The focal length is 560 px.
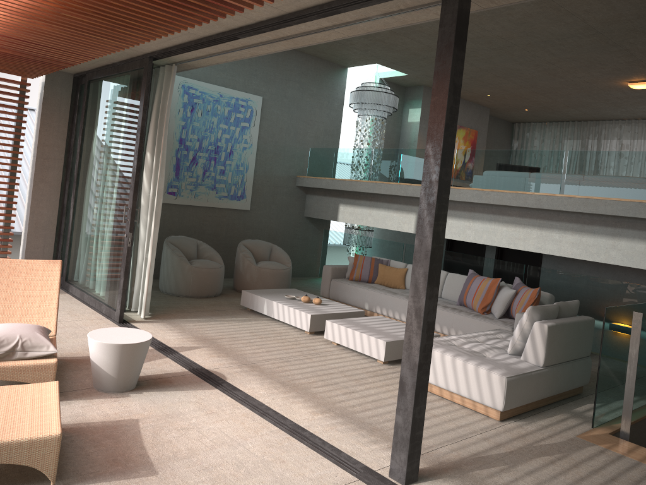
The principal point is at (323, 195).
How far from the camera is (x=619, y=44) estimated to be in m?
8.12

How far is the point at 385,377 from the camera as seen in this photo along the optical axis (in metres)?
5.20

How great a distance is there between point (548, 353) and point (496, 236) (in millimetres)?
3150

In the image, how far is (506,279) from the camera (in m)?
8.16

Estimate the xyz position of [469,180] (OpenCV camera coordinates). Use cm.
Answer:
(212, -22, 808)

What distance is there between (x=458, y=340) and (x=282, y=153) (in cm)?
598

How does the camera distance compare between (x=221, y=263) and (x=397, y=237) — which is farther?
(x=397, y=237)

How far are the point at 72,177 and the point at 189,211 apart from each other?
201 centimetres

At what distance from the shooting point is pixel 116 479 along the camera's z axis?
9.79 feet

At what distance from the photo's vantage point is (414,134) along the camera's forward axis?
1232 centimetres

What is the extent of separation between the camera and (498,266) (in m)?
8.27

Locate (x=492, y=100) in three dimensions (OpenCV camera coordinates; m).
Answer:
(3.94, -2.22, 12.96)

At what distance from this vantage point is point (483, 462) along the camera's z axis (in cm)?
364

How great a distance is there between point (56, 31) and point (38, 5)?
737 mm

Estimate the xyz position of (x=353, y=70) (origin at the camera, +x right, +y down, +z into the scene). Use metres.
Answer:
(0.64, -2.62, 11.69)

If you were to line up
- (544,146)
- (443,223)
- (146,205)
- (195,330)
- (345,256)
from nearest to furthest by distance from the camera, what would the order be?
(443,223), (195,330), (146,205), (345,256), (544,146)

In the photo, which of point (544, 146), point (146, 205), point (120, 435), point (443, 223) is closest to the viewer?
point (443, 223)

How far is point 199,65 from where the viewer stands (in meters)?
6.44

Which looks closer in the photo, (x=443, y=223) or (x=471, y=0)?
(x=443, y=223)

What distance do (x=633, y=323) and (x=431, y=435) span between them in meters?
1.88

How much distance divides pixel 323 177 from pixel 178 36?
5.20 metres

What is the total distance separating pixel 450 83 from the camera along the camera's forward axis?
3.22m

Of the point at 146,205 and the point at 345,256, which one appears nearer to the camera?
the point at 146,205
